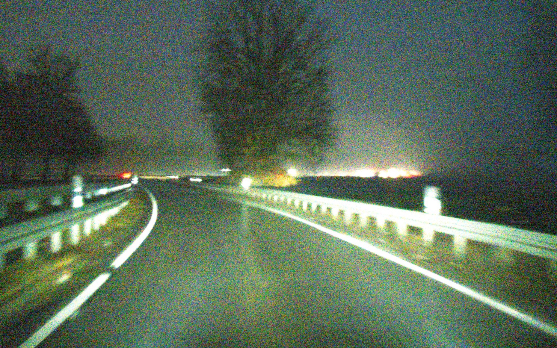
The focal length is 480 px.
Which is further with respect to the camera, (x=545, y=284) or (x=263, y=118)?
(x=263, y=118)

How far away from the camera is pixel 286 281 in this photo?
6.82m

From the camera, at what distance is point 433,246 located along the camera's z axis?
384 inches

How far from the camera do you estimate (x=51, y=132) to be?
3285cm

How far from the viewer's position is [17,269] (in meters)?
7.02

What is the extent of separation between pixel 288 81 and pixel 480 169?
2435 centimetres

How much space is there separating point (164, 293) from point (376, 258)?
412 cm

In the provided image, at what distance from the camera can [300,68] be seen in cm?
4071

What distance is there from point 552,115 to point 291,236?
22.0 ft

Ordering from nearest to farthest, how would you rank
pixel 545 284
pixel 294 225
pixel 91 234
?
pixel 545 284 → pixel 91 234 → pixel 294 225

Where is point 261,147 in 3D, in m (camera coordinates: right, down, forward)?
(-1.27, -1.83, 35.25)

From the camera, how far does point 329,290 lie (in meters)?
6.35

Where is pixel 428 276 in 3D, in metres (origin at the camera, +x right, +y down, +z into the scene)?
(2.30, 1.49, 7.37)

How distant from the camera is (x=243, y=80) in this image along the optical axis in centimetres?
3020

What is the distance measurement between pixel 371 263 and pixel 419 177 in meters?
2.56

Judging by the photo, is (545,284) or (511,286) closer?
(545,284)

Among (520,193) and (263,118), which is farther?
(263,118)

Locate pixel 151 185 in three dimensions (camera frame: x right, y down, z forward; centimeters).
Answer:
(-824, 71, 3149)

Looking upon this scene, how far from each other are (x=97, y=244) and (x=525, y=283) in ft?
27.2

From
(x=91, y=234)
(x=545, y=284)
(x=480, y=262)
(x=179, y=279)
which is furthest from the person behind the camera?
(x=91, y=234)

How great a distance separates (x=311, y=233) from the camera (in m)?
12.4

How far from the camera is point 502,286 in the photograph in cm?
655

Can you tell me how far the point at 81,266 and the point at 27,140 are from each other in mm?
27639
